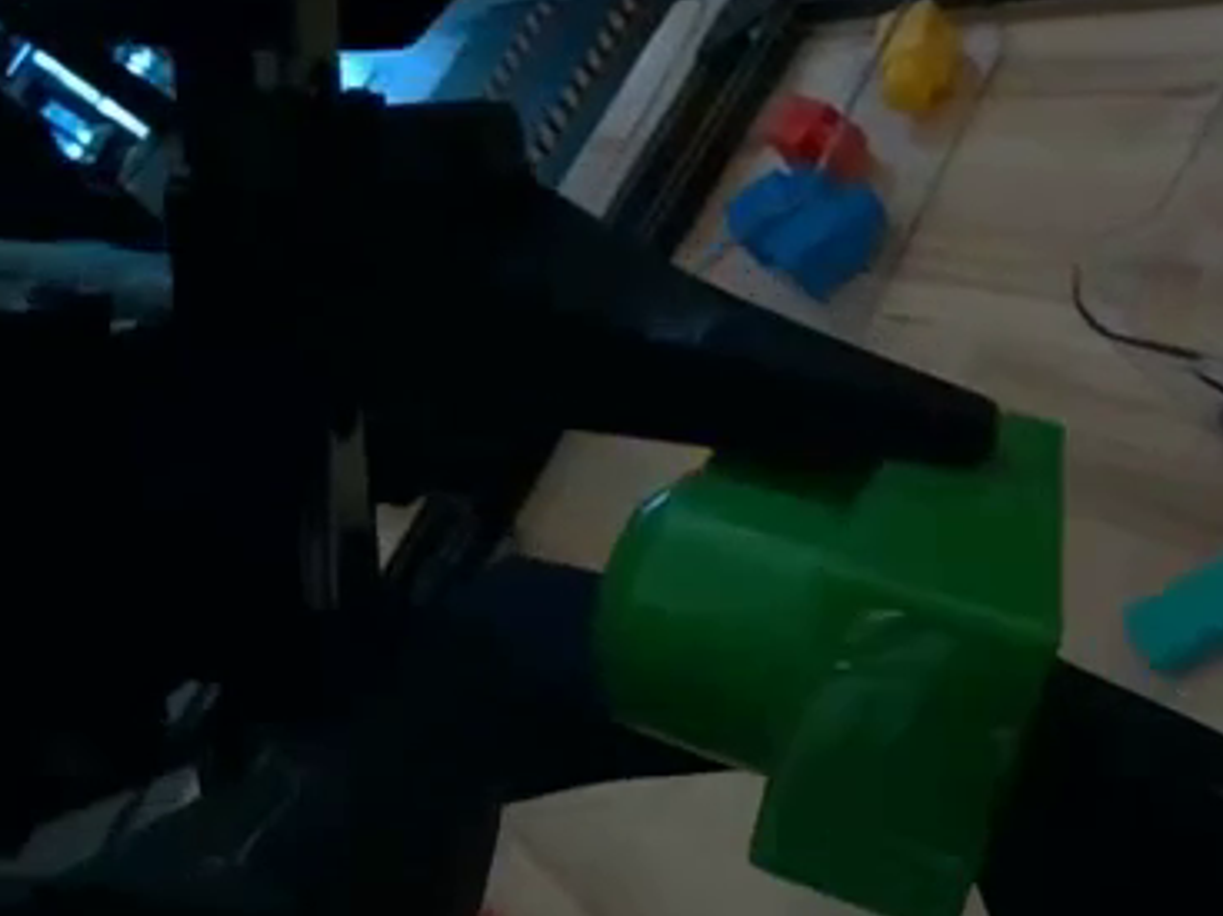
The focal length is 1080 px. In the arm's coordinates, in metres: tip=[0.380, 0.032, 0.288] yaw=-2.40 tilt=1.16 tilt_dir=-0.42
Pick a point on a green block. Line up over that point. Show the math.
Green block: at (828, 624)
Spot straight below the gripper: (732, 657)
Error right in the picture ≈ 0.017 m
Error up in the picture ≈ -0.006 m (measured in the arm's xy plane; from this camera angle, the point appears above the landing spot)
Picture right, in the arm's axes = (cos(yaw), sin(yaw)) = (cos(-2.40), sin(-2.40)) = (-0.737, -0.675)
Picture up, in the arm's axes = (-sin(yaw), cos(yaw)) = (0.675, -0.737)
Move = error right × picture right + error up × picture up = 0.017 × (-0.737, -0.675) + (-0.006) × (0.675, -0.737) = (-0.017, -0.007) m
Goal = tip + move = (0.380, 0.032) + (-0.017, -0.007) = (0.363, 0.025) m
Distance to move = √((-0.017)² + (-0.007)²) = 0.018 m
Already lined up (within 0.02 m)? 0.018 < 0.02, so yes
